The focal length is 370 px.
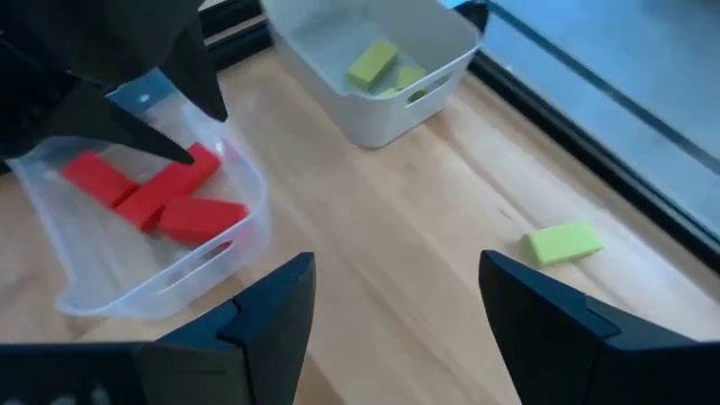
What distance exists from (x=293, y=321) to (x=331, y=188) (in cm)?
26.6

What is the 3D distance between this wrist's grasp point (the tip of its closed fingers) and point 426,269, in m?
0.21

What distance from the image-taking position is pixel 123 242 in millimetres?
307

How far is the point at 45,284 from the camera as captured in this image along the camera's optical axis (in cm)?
28.8

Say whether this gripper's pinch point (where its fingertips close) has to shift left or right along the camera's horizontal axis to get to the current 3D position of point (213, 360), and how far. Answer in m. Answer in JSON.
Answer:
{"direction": "left", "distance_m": 0.032}

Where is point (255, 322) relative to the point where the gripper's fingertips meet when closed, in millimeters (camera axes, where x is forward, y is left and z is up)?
(-43, 31, -3)

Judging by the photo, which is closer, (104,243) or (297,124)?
(104,243)

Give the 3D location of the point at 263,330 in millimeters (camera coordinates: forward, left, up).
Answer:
(67, 19, -23)

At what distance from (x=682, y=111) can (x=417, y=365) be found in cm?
190.5

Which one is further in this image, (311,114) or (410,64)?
(410,64)

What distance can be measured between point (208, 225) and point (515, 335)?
258mm

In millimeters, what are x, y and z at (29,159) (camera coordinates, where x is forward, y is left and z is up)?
(299, 280, 37)

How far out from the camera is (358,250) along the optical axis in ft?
1.05

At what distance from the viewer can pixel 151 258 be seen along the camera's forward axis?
0.991 feet

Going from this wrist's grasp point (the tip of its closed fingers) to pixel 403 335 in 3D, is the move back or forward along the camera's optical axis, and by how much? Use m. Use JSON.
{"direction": "forward", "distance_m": 0.180}

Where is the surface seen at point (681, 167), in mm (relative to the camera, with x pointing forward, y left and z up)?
(1435, -1247, 146)

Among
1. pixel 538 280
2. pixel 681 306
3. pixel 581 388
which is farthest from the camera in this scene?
pixel 681 306

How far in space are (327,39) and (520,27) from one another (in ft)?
5.59

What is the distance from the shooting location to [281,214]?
0.33m

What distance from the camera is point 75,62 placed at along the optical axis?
9.4 cm

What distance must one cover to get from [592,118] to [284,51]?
5.149 ft

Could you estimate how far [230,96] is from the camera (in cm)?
38.9

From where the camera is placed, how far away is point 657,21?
1.82 m

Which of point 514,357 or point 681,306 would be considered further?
point 681,306

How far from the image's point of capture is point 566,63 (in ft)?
5.52

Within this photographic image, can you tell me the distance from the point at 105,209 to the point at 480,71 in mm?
406

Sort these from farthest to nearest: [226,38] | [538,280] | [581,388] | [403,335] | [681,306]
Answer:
1. [226,38]
2. [681,306]
3. [403,335]
4. [538,280]
5. [581,388]
